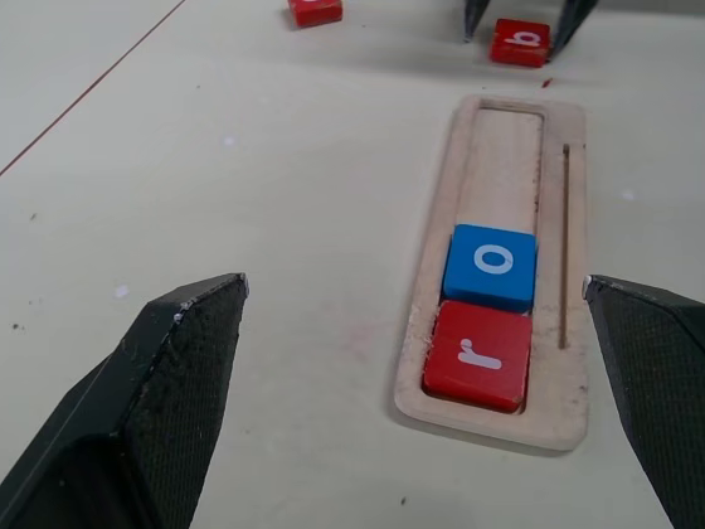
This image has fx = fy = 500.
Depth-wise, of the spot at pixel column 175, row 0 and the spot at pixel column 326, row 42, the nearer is the spot at pixel column 326, row 42.
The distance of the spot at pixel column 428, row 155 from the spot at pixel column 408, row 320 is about 8.9 cm.
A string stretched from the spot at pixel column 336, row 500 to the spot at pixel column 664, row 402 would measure 9.8 cm.
